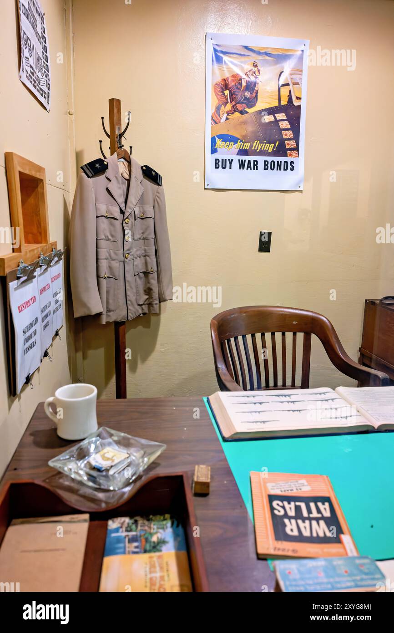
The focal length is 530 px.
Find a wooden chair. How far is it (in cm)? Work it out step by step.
Location: (266, 331)
Opposite edges: (212, 341), (387, 376)
Size in pixels = √((387 - 212)² + (376 - 341)²) = 178 px
Real size ≈ 54.8 cm
Depth = focal length × real size / size in pixels = 530 × 54.8 / 178 = 163.2 cm
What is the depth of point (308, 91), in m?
2.162
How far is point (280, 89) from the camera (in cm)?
213.5
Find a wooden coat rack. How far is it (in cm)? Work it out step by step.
Location: (118, 324)
Opposite edges: (113, 99), (121, 397)
Size in pixels = √((121 - 113)² + (397 - 99)²) = 298 px
Real size ≈ 116.7 cm
Depth = focal length × real size / size in pixels = 530 × 116.7 / 298 = 207.6 cm
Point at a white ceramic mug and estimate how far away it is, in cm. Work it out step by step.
Location: (74, 410)
Opposite edges: (72, 438), (76, 383)
Size in pixels = √((76 - 72)² + (438 - 383)²) = 55 px
Real size ≈ 11.2 cm
Depth = focal length × real size / size in pixels = 530 × 11.2 / 55 = 107.9 cm
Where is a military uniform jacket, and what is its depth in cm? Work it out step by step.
Location: (119, 246)
Opposite edges: (115, 153), (120, 320)
Size in pixels = √((120 - 115)² + (320 - 153)²) = 167 px
Real size ≈ 62.7 cm
Depth = focal length × real size / size in pixels = 530 × 62.7 / 167 = 199.0 cm
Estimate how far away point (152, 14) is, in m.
2.006
